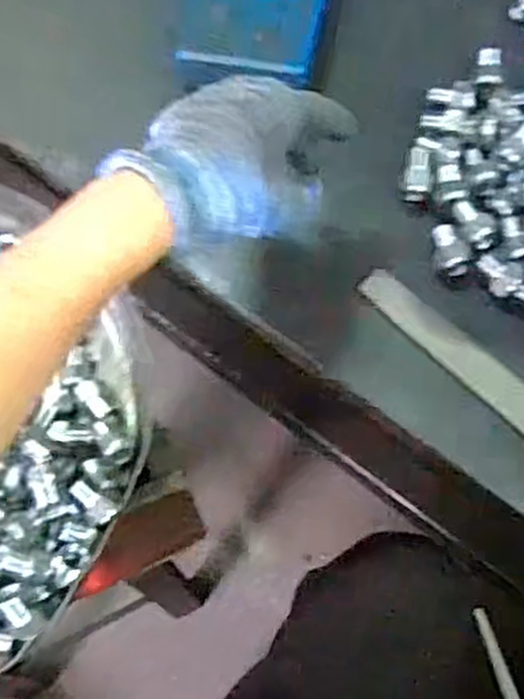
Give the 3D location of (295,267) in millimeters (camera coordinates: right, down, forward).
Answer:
(22, -50, 516)

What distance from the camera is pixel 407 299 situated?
1.663 feet

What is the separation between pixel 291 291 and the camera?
515mm

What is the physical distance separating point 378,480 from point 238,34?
0.546 metres

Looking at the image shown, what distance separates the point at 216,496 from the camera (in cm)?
105.5

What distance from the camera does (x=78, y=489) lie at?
0.462 metres

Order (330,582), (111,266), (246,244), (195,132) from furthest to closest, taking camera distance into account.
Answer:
1. (330,582)
2. (246,244)
3. (195,132)
4. (111,266)

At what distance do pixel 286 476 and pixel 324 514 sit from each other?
0.072 meters

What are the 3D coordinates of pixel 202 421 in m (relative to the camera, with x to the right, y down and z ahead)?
(-0.078, 0.099, 1.047)

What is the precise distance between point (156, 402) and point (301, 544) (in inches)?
10.54

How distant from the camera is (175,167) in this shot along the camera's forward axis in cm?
37.6

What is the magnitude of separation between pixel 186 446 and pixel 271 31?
0.602m

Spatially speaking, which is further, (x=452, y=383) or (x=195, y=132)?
(x=452, y=383)

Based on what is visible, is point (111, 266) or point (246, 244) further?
point (246, 244)

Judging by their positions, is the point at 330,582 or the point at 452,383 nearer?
the point at 452,383

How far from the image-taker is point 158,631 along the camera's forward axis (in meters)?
0.985

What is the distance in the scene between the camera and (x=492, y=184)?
511 millimetres

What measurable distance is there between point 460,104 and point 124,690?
0.795 m

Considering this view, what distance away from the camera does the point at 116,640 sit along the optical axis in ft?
3.178

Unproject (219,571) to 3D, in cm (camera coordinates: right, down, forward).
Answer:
(-5.7, 29.6, 101.0)

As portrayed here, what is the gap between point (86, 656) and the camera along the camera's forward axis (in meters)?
0.956

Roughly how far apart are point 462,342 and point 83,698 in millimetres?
721

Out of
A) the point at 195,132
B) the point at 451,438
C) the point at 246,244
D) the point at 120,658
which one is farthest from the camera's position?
the point at 120,658
